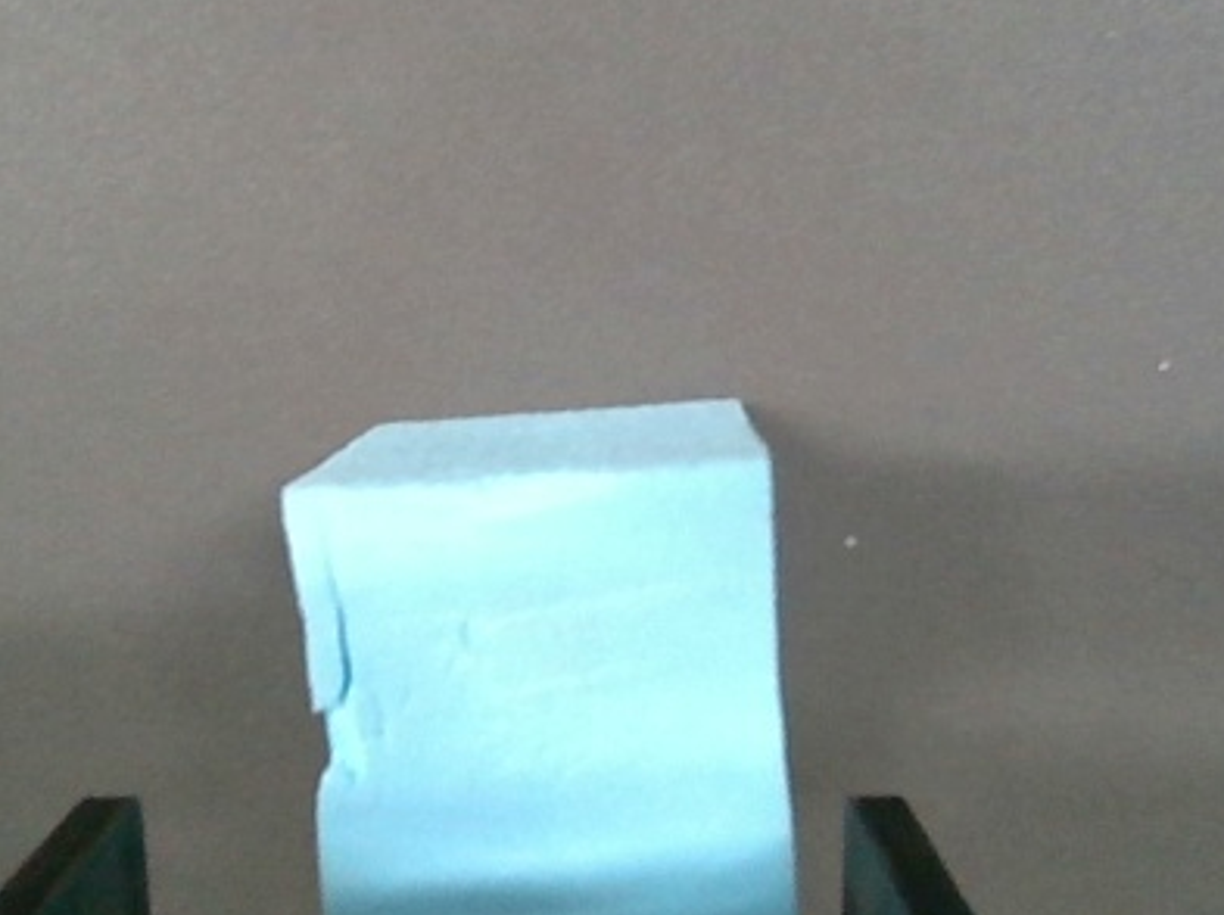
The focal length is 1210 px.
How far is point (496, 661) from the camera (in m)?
0.14
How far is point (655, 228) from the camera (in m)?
0.19
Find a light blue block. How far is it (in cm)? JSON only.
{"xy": [537, 595], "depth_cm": 14.2}
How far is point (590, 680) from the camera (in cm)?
14.3
